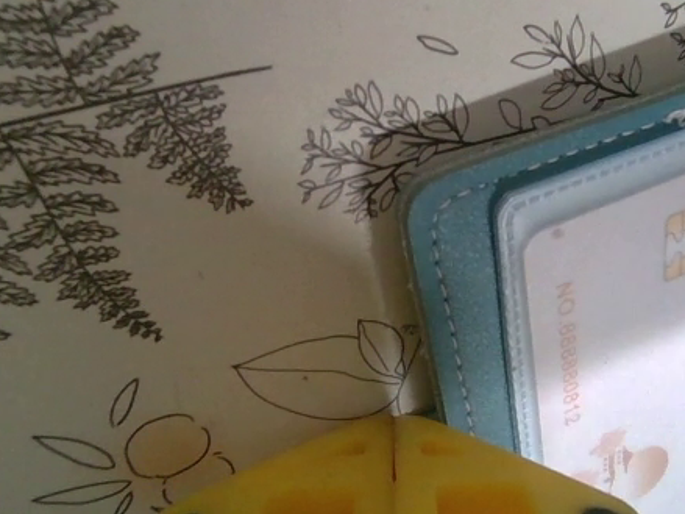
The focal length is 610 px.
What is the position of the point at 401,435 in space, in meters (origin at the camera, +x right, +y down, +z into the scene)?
(0.008, 0.024, 0.083)

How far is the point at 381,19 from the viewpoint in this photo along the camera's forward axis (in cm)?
6.9

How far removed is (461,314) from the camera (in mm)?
83

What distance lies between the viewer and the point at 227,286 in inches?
3.00

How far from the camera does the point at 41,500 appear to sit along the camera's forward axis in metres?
0.080

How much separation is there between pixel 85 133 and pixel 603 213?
0.068m

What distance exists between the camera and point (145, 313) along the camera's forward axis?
74mm

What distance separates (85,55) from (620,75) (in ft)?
0.230

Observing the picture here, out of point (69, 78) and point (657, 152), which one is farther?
point (657, 152)

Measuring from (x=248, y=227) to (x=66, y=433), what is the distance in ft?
0.110

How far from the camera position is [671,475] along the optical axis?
0.377ft

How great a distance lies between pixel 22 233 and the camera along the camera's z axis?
66mm

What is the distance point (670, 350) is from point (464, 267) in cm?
4.6

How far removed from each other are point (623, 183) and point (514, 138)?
0.058ft

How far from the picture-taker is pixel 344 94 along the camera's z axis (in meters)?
0.071

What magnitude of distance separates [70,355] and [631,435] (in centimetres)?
9.0

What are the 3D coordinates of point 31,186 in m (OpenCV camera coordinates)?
(-0.032, -0.007, 0.064)

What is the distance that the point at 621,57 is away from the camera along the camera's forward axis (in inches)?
3.26

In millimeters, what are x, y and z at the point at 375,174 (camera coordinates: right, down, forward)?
(4, -11, 77)
